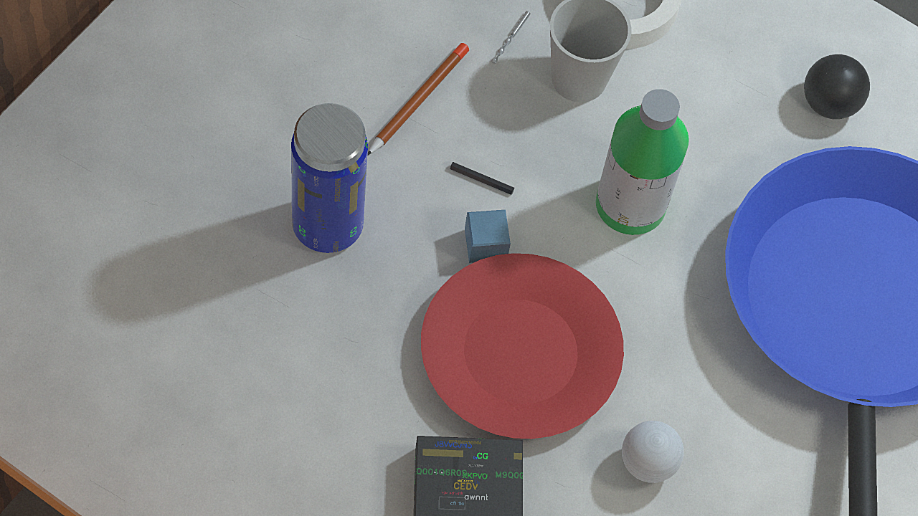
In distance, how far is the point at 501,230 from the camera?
5.425 ft

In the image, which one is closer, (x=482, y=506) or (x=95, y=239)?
(x=482, y=506)

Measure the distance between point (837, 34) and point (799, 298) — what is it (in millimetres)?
275

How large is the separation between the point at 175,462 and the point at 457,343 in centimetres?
24.7

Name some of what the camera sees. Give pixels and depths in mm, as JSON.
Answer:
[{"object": "bottle", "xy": [642, 165], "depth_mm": 1597}, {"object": "pen", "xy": [419, 97], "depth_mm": 1733}]

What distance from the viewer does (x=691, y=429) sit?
1.62 m

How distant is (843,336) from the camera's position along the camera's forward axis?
65.45 inches

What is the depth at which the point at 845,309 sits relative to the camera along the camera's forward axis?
5.491ft

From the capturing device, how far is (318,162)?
1.54 meters

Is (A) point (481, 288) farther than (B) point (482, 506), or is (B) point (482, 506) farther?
(A) point (481, 288)

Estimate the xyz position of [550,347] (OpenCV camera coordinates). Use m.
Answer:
(0.075, 0.074, 1.639)

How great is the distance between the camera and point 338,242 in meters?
1.65

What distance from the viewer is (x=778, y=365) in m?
1.60

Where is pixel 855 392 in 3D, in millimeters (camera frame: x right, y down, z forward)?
(325, 110, 1640)

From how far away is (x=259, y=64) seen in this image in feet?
5.74

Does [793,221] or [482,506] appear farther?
[793,221]

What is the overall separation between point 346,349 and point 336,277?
2.59 inches

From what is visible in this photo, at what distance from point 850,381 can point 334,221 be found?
0.44m
